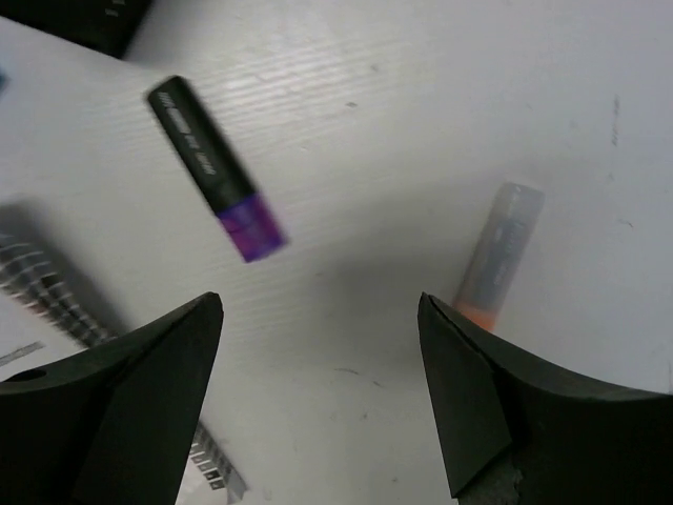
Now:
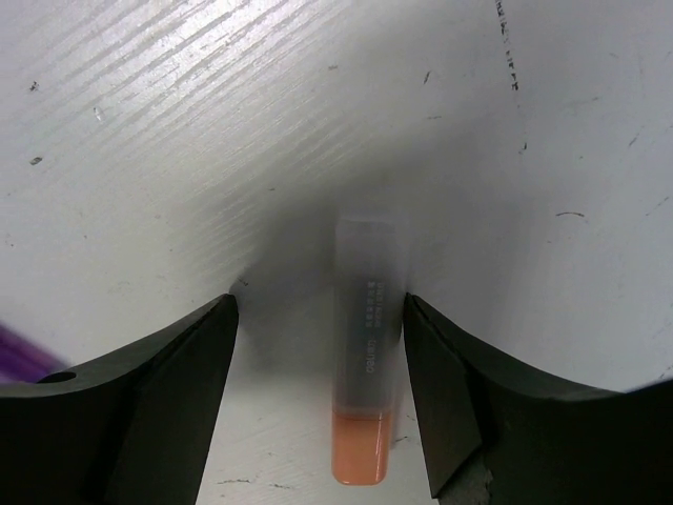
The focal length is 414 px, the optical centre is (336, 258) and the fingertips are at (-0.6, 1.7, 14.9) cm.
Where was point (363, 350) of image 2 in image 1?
[496, 268]
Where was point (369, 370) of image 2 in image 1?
[495, 283]
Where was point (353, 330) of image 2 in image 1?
[496, 253]
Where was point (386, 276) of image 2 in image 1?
[527, 223]
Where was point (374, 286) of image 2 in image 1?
[518, 227]
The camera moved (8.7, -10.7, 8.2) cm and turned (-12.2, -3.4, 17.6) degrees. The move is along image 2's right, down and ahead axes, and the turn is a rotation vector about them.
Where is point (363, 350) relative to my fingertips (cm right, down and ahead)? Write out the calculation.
In image 1: (496, 268)
Lens distortion: small
Without the rotation = (496, 268) rotated by (12.2, 3.4, -17.6) degrees = (511, 123)
Parallax in y = 123 - 350 = -227 px
Pixels from centre = 123 - 258 = -135 px
Depth = (focal length · move down - pixels from centre · move ahead) / parallax = (414 · (-10.7) - (-135) · 8.2) / (-227) = (-4429.8 - (-1107)) / (-227) = -3322.8 / (-227) = 14.6 cm
Right of the camera = (x - centre x) · depth / focal length = (363 - 336) · 14.6 / 414 = 1.0 cm
Down from the camera = (y - centre y) · depth / focal length = (350 - 258) · 14.6 / 414 = 3.2 cm
Offset = (right, down, depth) - fingertips = (1.0, 3.2, 14.6) - (-0.6, 1.7, 14.9) = (1.6, 1.5, -0.3) cm
Would closing now pinch that exact spot? yes
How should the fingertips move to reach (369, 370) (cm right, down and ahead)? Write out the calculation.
In image 1: (495, 283)
Lens distortion: small
Without the rotation = (495, 283) rotated by (12.2, 3.4, -17.6) degrees = (514, 139)
Parallax in y = 139 - 370 = -231 px
Pixels from centre = 139 - 258 = -119 px
Depth = (focal length · move down - pixels from centre · move ahead) / parallax = (414 · (-10.7) - (-119) · 8.2) / (-231) = (-4429.8 - (-975.8)) / (-231) = -3454 / (-231) = 15.0 cm
Right of the camera = (x - centre x) · depth / focal length = (369 - 336) · 15.0 / 414 = 1.2 cm
Down from the camera = (y - centre y) · depth / focal length = (370 - 258) · 15.0 / 414 = 4.1 cm
Offset = (right, down, depth) - fingertips = (1.2, 4.1, 15.0) - (-0.6, 1.7, 14.9) = (1.8, 2.4, 0.1) cm
Would closing now pinch that exact spot? maybe
